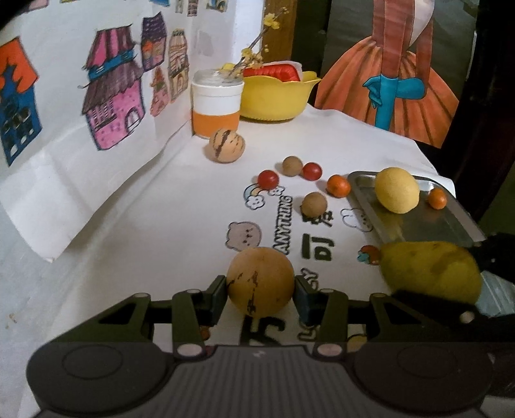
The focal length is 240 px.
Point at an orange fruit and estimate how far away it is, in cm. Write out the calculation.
Position in the image: (338, 186)
Edges: (328, 180), (349, 193)
Apparent span = √((349 - 328)² + (193 - 180)²) = 25 px
Real span ≈ 3.0 cm
Distance from the camera = focal length × real span / apparent span = 240 × 3.0 / 25 = 28.8 cm
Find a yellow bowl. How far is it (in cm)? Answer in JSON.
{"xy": [267, 97], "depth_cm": 37.9}
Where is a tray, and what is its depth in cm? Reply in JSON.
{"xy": [449, 224], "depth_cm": 26.3}
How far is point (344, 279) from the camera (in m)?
0.20
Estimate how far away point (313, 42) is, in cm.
60.1
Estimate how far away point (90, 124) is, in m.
0.15
